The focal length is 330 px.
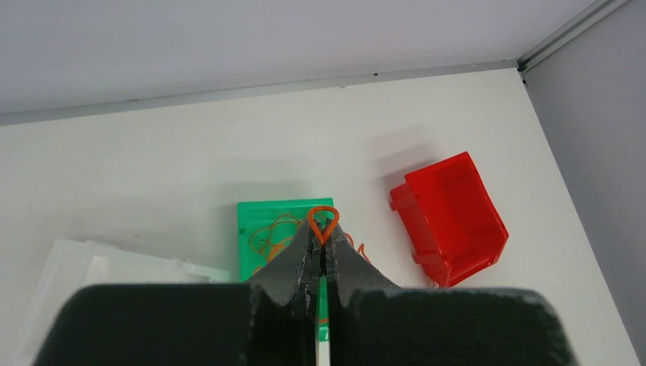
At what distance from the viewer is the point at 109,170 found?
43.8 centimetres

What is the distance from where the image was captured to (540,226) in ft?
1.96

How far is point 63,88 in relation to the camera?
413 millimetres

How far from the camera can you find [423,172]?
0.47m

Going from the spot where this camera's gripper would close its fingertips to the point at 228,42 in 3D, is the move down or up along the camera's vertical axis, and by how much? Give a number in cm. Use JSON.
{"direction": "up", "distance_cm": 20.1}

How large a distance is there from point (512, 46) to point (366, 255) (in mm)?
511

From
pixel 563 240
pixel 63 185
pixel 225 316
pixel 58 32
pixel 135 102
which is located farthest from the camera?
pixel 563 240

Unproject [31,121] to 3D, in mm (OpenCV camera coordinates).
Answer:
(-391, -85, 430)

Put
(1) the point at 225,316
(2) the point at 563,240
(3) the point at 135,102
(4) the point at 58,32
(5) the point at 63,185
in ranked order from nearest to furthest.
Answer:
(1) the point at 225,316, (4) the point at 58,32, (5) the point at 63,185, (3) the point at 135,102, (2) the point at 563,240

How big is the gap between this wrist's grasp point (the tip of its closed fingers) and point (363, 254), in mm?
360

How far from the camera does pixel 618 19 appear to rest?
1.805 feet

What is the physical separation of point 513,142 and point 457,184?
0.20 meters

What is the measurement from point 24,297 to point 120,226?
12.3 cm

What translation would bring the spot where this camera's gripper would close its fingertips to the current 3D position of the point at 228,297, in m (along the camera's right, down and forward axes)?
(-0.008, -0.007, -0.116)

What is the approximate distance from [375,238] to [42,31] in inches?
18.38

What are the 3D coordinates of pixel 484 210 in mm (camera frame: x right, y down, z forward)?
(236, 35, 494)

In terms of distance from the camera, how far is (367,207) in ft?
1.71

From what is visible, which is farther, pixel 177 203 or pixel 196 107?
pixel 196 107

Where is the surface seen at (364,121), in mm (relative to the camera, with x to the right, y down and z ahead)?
(62, -109, 558)

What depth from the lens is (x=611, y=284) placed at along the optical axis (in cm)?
60.9

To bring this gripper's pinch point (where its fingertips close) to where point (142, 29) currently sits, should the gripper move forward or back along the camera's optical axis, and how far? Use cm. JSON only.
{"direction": "forward", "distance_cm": 21.1}

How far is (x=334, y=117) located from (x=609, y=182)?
0.52 metres

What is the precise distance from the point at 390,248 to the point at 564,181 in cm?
42.6

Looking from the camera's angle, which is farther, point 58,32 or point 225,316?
point 58,32

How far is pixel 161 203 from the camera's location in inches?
17.50

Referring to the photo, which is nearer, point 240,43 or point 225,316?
point 225,316

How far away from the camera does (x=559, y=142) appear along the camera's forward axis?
0.67 meters
